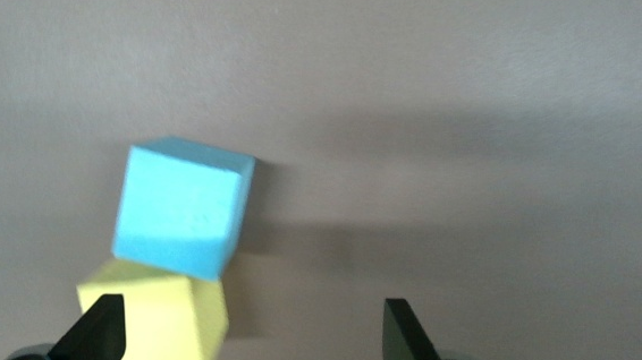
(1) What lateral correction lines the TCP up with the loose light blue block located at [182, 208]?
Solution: 4.3 centimeters to the left
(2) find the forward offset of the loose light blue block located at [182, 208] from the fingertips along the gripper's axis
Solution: 7.0 centimeters
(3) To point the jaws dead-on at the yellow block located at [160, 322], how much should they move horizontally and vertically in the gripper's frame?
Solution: 5.7 centimeters to the left / 3.5 centimeters down
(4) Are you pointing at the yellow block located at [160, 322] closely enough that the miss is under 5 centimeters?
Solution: No
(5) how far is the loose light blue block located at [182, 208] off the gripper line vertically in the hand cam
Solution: 2.8 centimeters up
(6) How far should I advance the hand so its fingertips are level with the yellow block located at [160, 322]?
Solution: 7.2 centimeters
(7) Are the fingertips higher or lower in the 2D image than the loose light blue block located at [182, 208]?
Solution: Lower
